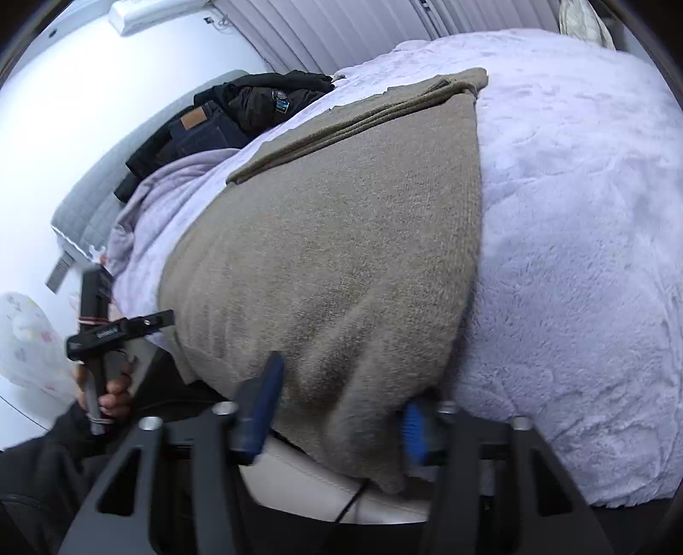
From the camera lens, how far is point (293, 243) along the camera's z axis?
16.0cm

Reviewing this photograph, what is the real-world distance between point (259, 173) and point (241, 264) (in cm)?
21.2

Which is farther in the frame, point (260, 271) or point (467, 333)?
point (260, 271)

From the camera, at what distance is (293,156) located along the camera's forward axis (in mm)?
286

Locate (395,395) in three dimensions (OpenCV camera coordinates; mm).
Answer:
(21, 37, 86)

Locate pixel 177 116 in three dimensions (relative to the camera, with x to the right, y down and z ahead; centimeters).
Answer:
(-59.4, -66.1, 69.7)

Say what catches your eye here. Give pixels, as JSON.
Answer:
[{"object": "cable", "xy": [354, 500]}]

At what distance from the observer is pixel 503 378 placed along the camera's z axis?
72 mm

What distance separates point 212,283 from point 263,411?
0.155 metres

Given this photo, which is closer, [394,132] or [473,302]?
[473,302]

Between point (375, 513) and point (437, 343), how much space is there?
17.1cm

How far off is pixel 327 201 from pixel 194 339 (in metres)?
0.166

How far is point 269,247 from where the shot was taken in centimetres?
17.5

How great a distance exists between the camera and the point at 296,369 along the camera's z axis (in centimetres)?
11.6

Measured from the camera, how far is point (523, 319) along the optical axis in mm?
70

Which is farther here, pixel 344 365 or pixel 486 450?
pixel 344 365

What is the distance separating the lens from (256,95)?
0.653m

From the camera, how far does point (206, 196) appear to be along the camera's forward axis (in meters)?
0.546
